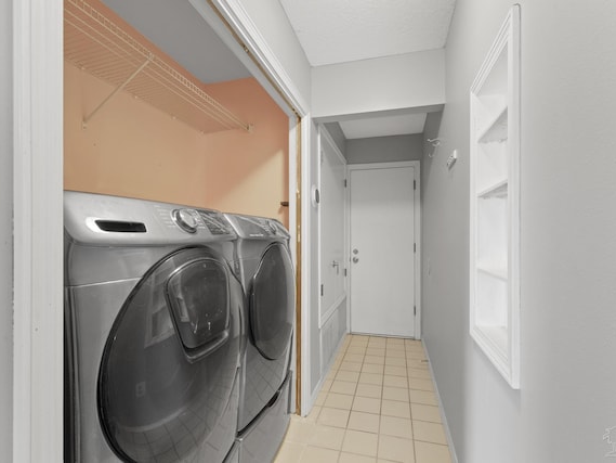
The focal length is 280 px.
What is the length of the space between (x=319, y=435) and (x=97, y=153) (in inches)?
81.1

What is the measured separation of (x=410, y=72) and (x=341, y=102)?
512mm

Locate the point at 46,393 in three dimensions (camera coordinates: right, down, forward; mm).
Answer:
(-421, 260, 459)

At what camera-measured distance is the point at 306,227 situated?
1.91 m

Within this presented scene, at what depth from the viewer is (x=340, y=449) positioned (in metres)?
1.61

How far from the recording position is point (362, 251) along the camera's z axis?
11.2 feet

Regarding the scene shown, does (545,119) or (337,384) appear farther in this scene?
(337,384)

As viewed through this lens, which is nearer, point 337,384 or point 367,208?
point 337,384

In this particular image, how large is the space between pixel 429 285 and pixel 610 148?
2423 millimetres

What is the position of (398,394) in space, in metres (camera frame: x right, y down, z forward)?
(0.72, 1.28, 2.15)

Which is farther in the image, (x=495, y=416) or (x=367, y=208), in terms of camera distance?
(x=367, y=208)

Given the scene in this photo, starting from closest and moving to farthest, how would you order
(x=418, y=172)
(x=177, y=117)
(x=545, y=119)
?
(x=545, y=119), (x=177, y=117), (x=418, y=172)

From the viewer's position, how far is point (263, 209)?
6.83 ft

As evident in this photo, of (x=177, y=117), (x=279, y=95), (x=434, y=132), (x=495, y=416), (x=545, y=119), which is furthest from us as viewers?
(x=434, y=132)

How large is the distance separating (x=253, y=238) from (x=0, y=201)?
31.3 inches

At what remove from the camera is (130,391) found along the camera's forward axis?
60 cm

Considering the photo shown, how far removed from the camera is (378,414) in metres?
1.91

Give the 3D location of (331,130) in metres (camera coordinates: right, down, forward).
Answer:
(0.24, -0.98, 2.69)

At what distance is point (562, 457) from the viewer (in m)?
0.54

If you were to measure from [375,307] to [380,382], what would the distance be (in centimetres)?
112

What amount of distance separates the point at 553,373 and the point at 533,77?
27.4 inches

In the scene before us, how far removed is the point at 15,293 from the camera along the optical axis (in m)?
0.44

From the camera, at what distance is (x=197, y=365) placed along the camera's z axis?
0.77 meters
